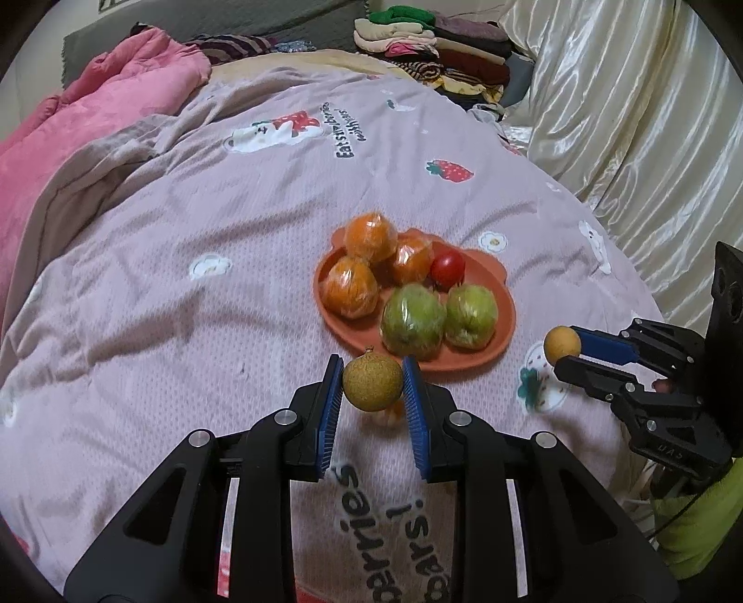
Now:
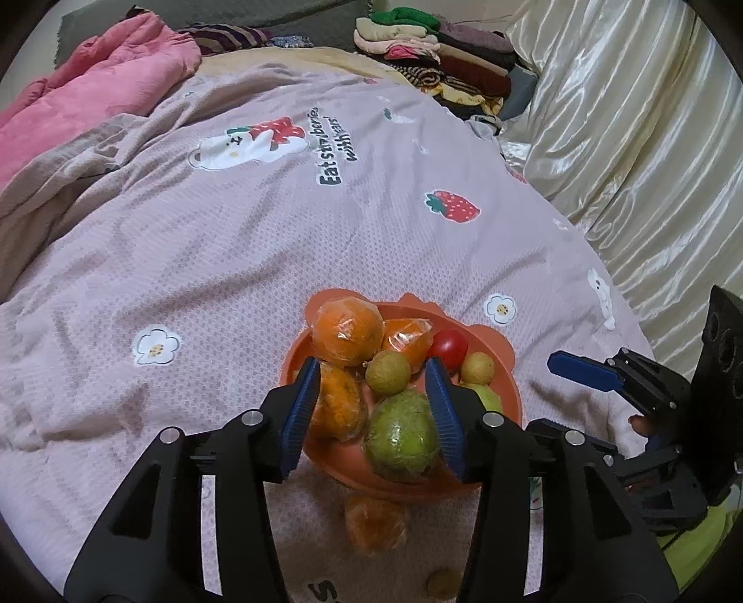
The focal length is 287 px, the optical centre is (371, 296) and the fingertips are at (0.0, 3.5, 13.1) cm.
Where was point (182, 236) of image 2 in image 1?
[228, 194]
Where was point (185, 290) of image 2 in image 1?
[236, 225]
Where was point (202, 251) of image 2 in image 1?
[247, 203]
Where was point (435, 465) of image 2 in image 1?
[441, 337]
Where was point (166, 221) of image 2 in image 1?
[213, 186]
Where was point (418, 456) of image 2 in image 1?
[425, 322]
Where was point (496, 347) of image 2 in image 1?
[489, 266]
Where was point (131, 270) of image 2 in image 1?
[186, 219]
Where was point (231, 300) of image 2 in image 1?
[272, 234]
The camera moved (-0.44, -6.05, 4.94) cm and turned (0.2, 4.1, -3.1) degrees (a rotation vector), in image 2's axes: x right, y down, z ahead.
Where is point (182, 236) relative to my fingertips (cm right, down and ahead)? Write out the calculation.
In image 1: (228, 194)
Lens distortion: too large to triangulate
Depth by eye ≈ 18.4 cm
Right of the camera ≈ -14.7 cm
Down from the camera ≈ -4.7 cm
From the fingertips = (right, down, depth) − fingertips = (-14.7, -4.7, 18.4) − (0.0, 3.5, 13.1) = (-14.7, -8.2, 5.3) cm
Is that point where the fingertips would close? no
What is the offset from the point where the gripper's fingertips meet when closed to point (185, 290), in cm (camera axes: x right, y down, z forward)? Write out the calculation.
In image 1: (236, 225)
Lens distortion: too large to triangulate
Depth by eye ≈ 15.8 cm
Right of the camera ≈ -12.1 cm
Down from the camera ≈ -0.4 cm
From the fingertips = (right, down, depth) − fingertips = (-12.1, -0.4, 15.8) − (0.0, 3.5, 13.1) = (-12.1, -3.9, 2.7) cm
Is that point where the fingertips would close? no
